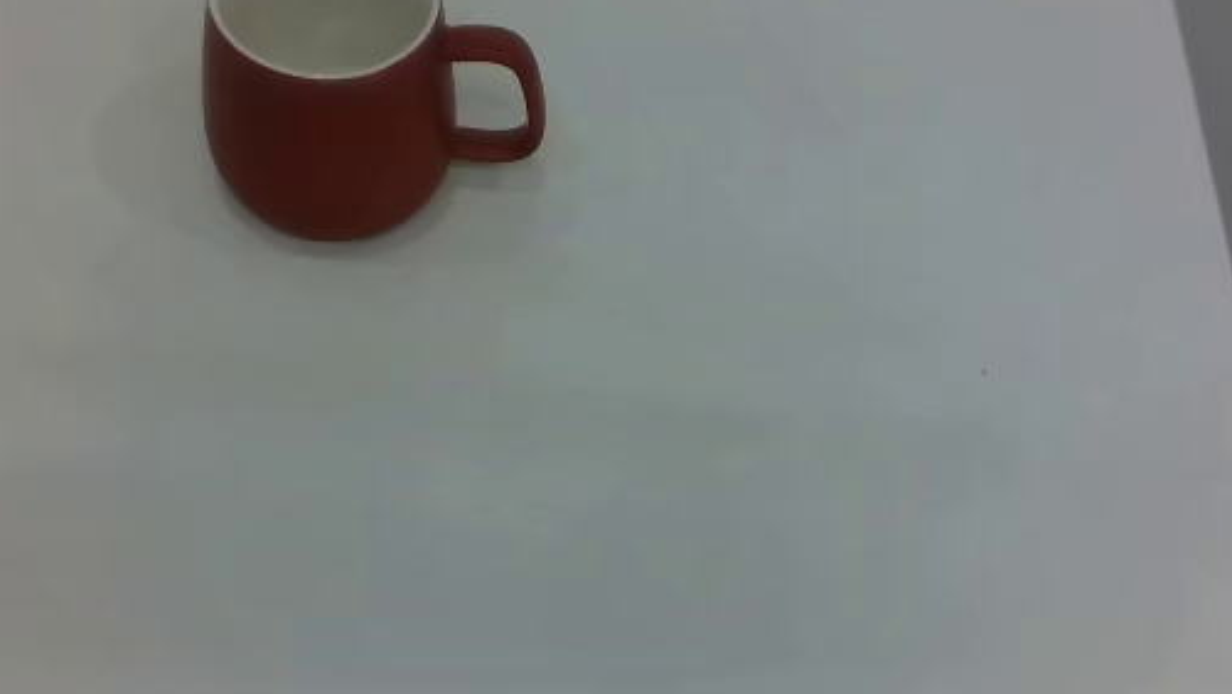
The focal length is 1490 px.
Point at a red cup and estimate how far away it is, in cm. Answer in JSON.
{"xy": [333, 50], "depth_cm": 58.4}
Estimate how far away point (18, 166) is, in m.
0.577
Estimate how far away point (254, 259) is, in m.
0.565
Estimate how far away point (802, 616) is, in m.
0.512
